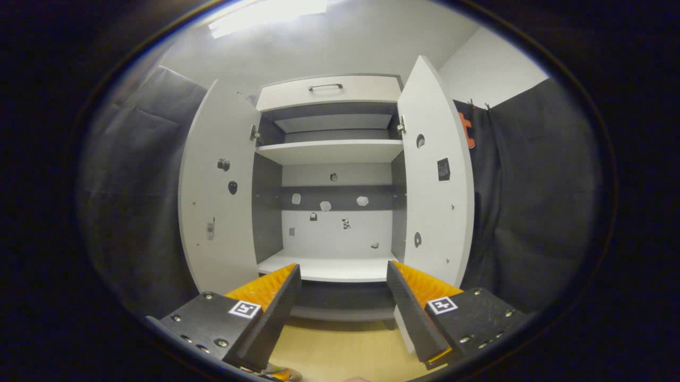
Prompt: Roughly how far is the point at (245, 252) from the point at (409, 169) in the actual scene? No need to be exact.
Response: About 53 centimetres.

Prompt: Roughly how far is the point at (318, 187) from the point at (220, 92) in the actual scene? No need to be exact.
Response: About 57 centimetres.

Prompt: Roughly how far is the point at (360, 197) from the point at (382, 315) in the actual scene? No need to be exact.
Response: About 59 centimetres.

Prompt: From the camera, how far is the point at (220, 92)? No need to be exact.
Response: Around 25 centimetres.

